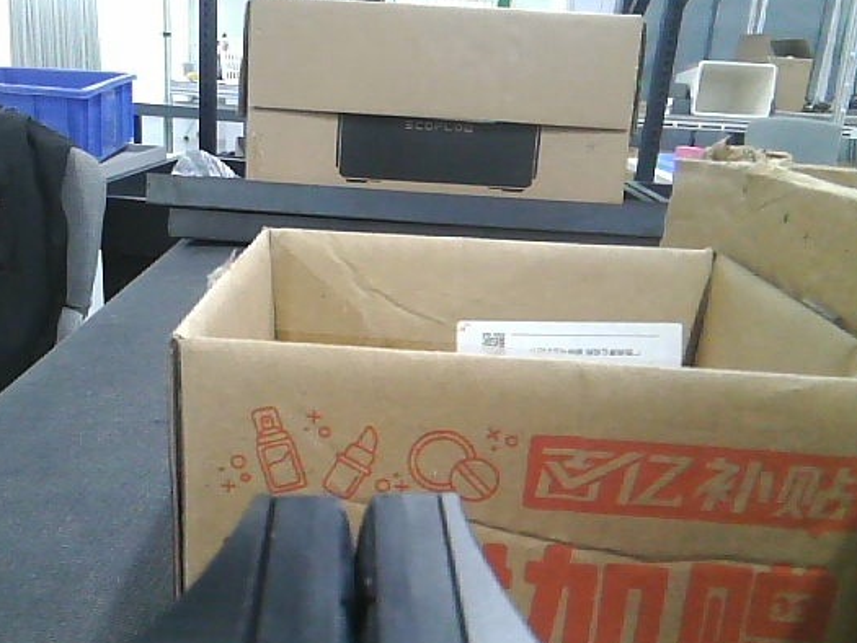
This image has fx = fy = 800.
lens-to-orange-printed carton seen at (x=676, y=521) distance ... 22.3 centimetres
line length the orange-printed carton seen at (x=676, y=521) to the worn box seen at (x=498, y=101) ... 80.0 centimetres
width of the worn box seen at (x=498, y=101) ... 21.2 centimetres
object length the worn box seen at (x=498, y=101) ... 47.2 centimetres
